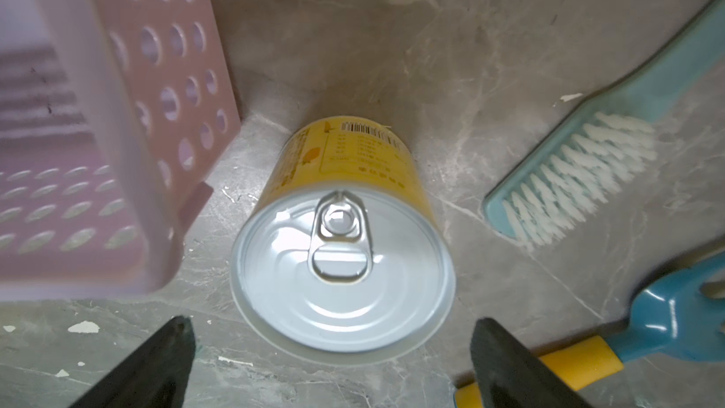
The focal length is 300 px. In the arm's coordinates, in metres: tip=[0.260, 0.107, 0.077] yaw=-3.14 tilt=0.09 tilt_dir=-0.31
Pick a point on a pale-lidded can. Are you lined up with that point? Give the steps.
Pale-lidded can: at (343, 280)
Spot straight below the gripper: (330, 296)
Offset right in the image ≈ 0.004 m
Offset up in the image ≈ 0.008 m
Image right, in the arm's axes = (cos(yaw), sin(yaw)) = (cos(-3.14), sin(-3.14)) = (-1.000, -0.002)
Image up, in the arm's axes = (-sin(yaw), cos(yaw)) = (0.002, -1.000)
Move = offset right · image right + offset up · image up = 0.004 · (-1.000, -0.002) + 0.008 · (0.002, -1.000) = (-0.004, -0.008) m
New position = tip + move = (0.260, 0.107) + (-0.004, -0.008) = (0.256, 0.099) m
Distance to move = √((-0.004)² + (-0.008)²) = 0.009 m
Lined up (within 0.02 m)? 0.009 < 0.02, so yes
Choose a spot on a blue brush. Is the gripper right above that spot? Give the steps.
Blue brush: at (594, 153)
Spot straight below the gripper: (330, 296)
Offset right in the image ≈ 0.109 m
Offset up in the image ≈ 0.036 m
Image right, in the arm's axes = (cos(yaw), sin(yaw)) = (cos(-3.14), sin(-3.14)) = (-1.000, -0.002)
Image up, in the arm's axes = (-sin(yaw), cos(yaw)) = (0.002, -1.000)
Move = offset right · image right + offset up · image up = 0.109 · (-1.000, -0.002) + 0.036 · (0.002, -1.000) = (-0.109, -0.036) m
New position = tip + move = (0.260, 0.107) + (-0.109, -0.036) = (0.151, 0.071) m
Distance to move = √((-0.109)² + (-0.036)²) = 0.115 m
Lined up (within 0.02 m)? 0.115 ≥ 0.02, so no
